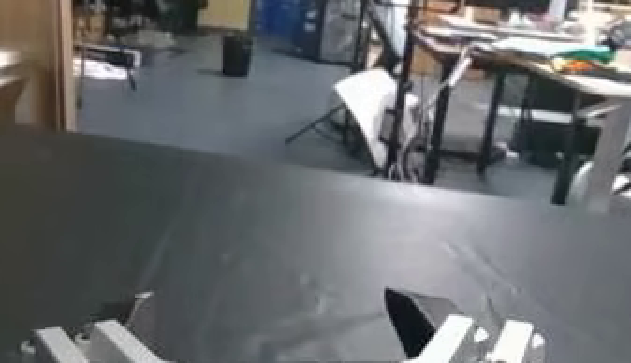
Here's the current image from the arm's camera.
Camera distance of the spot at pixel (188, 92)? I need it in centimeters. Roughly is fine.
The camera is 449 centimeters from the spot at pixel (188, 92).
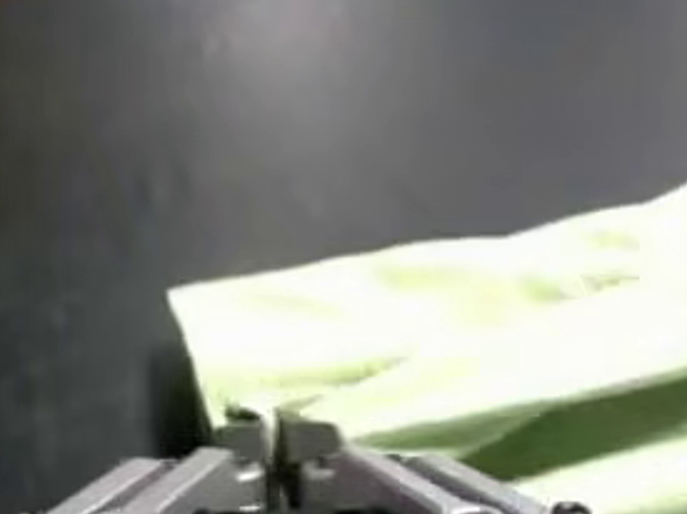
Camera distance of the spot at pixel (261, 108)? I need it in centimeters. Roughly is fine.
The camera is 43 centimeters from the spot at pixel (261, 108).
